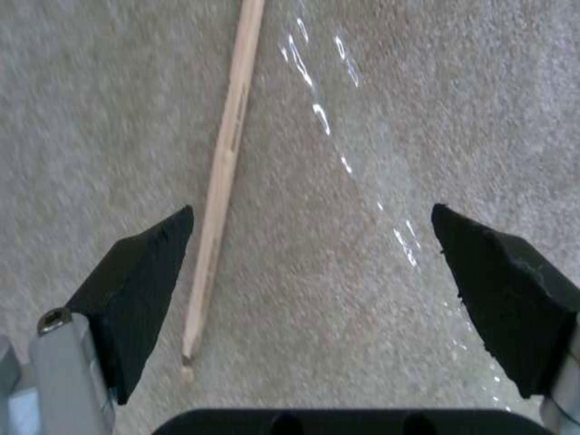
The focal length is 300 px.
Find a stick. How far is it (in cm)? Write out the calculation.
Position in the image: (204, 292)
Edge pixels: (210, 179), (231, 183)
Size in the image = sqrt((231 - 210)^2 + (183 - 179)^2) = 21 px
True size ≈ 1.5 cm
Depth = focal length * true size / size in the image = 300 * 1.5 / 21 = 21.4 cm
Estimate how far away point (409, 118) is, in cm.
22.9
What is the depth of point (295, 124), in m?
0.222
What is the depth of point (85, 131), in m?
0.207
